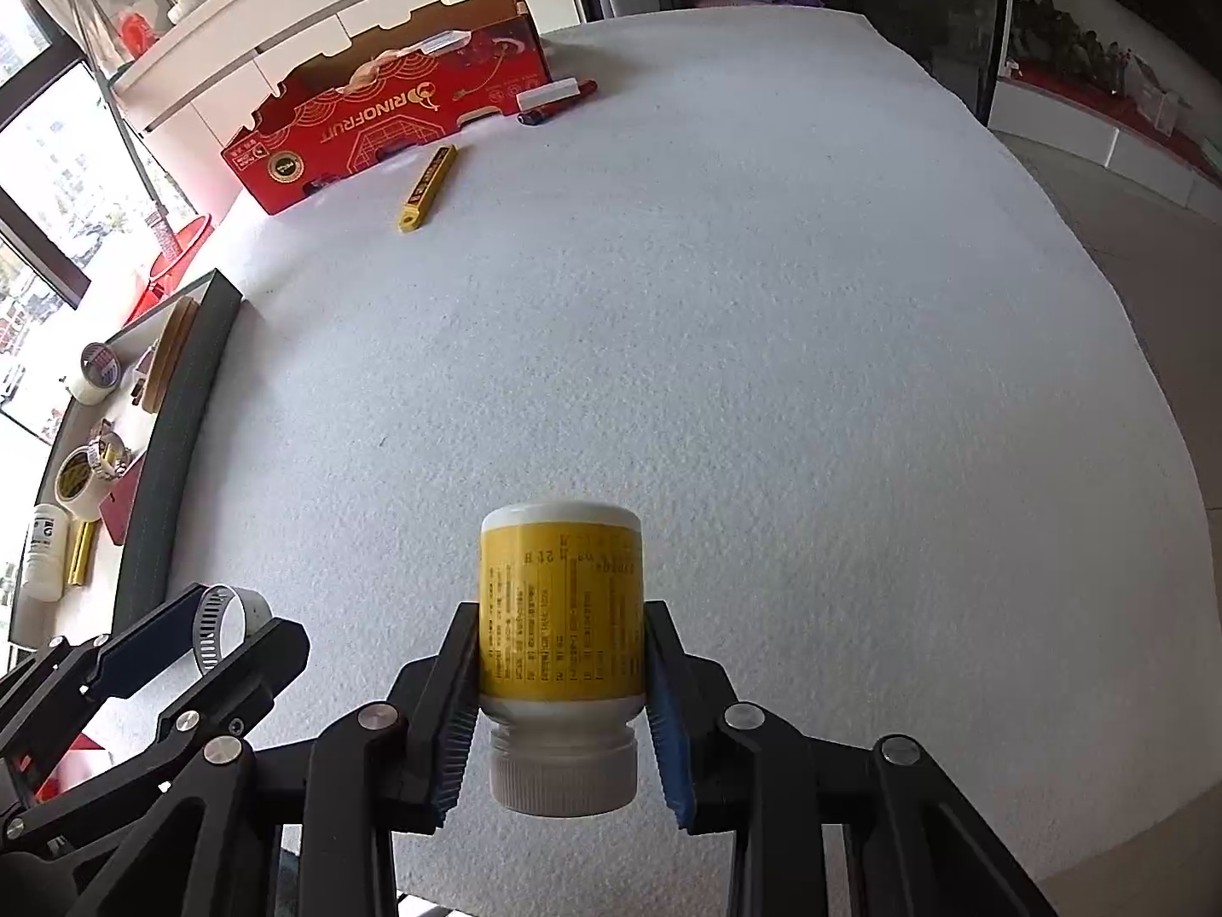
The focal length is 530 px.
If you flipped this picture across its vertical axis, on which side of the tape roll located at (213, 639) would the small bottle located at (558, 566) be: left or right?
left
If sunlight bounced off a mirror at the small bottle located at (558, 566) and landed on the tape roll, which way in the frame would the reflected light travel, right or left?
left
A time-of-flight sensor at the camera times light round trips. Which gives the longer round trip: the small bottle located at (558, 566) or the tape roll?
the tape roll
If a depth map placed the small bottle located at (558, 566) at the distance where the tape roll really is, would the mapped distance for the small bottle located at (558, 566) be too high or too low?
too high
